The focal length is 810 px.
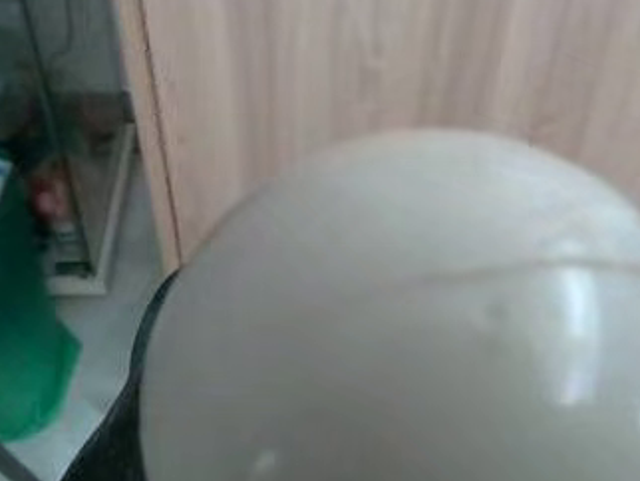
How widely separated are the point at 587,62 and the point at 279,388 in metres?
0.577

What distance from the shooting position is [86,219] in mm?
965

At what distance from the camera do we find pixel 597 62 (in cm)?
59.0

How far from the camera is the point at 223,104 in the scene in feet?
1.964

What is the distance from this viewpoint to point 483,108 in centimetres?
61.3

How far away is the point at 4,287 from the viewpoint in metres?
0.821

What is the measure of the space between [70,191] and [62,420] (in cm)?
26.1

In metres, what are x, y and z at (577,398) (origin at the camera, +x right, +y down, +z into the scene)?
(0.020, 0.012, 0.062)

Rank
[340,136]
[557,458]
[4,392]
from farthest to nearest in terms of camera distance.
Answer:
[4,392], [340,136], [557,458]

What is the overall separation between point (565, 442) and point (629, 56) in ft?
1.906

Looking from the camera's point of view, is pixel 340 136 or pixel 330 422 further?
pixel 340 136

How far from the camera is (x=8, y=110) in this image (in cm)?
89.5

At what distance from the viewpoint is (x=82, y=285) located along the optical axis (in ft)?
3.267

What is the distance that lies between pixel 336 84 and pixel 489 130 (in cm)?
12.6

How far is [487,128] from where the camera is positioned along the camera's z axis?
625 millimetres

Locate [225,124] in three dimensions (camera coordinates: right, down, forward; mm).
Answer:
(-71, -88, 612)

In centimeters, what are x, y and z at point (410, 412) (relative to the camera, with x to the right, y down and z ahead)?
(0.7, 1.3, 6.1)

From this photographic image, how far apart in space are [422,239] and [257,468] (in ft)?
0.074

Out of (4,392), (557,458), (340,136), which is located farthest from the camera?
(4,392)

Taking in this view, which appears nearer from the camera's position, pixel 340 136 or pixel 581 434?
pixel 581 434

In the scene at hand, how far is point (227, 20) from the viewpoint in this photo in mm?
552

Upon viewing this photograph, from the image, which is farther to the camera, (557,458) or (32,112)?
(32,112)

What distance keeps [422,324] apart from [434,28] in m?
0.528
